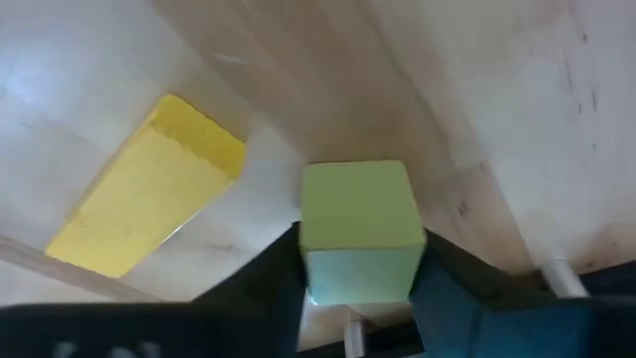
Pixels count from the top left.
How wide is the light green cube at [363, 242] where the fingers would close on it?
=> 0.031 m
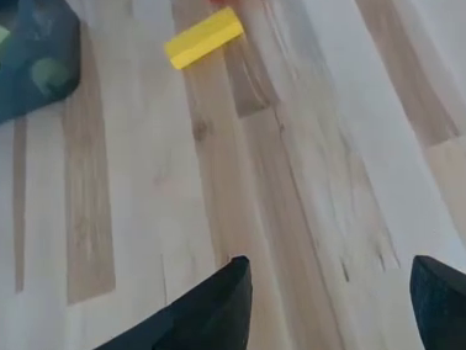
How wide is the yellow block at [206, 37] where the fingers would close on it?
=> 0.029 m
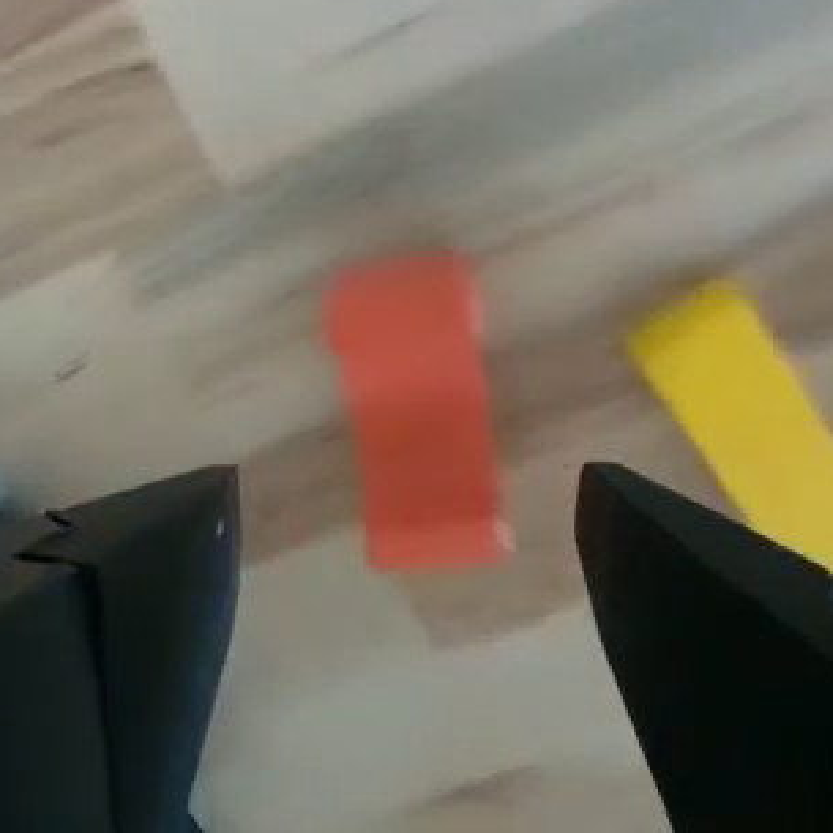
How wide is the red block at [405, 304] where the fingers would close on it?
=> 0.030 m
